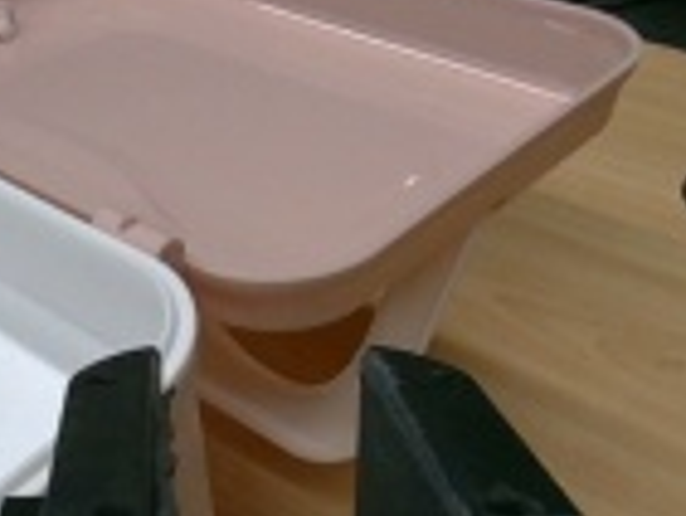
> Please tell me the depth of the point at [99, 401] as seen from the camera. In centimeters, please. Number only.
9.1
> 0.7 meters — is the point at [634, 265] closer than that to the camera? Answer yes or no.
Yes.
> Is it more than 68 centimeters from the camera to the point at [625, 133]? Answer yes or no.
No.
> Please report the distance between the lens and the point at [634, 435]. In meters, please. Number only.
0.336
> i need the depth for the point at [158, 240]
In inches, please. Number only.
8.2
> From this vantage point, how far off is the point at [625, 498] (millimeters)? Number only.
318
